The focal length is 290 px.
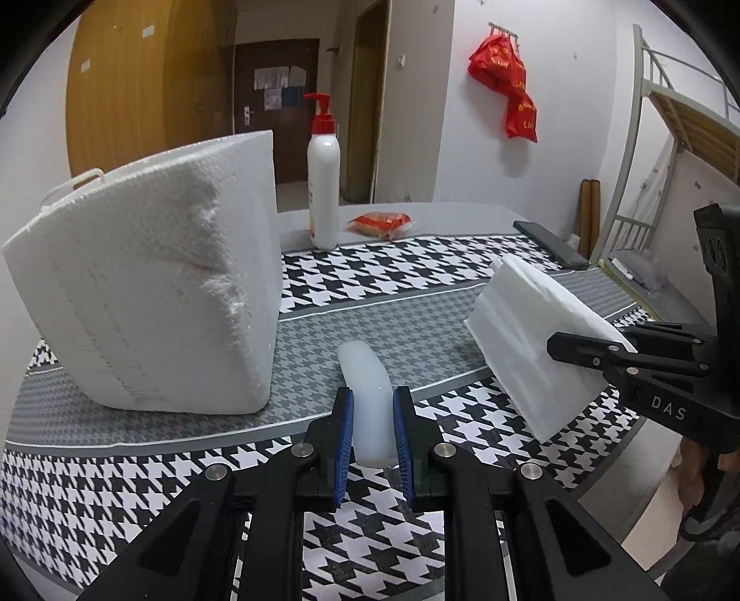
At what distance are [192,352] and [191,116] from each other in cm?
182.2

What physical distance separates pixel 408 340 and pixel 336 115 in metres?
3.30

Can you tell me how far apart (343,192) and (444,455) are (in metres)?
3.09

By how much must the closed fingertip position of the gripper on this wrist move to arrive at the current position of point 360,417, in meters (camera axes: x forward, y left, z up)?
(-0.003, 0.005, -0.010)

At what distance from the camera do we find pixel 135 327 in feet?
0.36

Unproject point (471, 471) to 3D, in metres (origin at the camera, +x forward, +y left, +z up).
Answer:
(0.067, -0.027, -0.041)

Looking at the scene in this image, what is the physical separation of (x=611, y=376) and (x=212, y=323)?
20.8cm

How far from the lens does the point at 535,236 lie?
0.44 meters

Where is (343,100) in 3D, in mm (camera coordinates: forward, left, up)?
(2243, 291, 2257)

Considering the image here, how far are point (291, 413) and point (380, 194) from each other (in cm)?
203.1

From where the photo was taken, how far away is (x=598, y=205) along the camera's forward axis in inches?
62.39

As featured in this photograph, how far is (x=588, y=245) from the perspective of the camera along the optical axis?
69.55 inches

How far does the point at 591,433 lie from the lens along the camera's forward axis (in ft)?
0.55

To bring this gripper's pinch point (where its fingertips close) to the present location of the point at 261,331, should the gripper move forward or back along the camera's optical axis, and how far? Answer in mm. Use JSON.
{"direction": "forward", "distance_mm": 44}

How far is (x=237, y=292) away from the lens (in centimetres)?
12.8

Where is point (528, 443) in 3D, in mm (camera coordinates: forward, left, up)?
(169, -112, -87)

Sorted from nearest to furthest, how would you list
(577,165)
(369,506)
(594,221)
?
(369,506) → (577,165) → (594,221)

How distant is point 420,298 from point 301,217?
268 mm

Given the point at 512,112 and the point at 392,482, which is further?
the point at 512,112

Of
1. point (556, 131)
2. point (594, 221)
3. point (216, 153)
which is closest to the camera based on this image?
point (216, 153)

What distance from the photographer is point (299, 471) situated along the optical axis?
70 millimetres

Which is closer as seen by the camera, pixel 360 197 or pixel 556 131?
pixel 556 131

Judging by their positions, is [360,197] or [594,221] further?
[360,197]

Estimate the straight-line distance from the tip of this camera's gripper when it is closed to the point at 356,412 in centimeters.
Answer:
1.1

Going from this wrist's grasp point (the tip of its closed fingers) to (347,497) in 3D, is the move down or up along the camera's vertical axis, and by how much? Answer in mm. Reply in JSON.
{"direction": "down", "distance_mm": 67}

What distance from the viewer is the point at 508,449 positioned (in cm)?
16.7

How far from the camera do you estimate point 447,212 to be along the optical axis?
19.79 inches
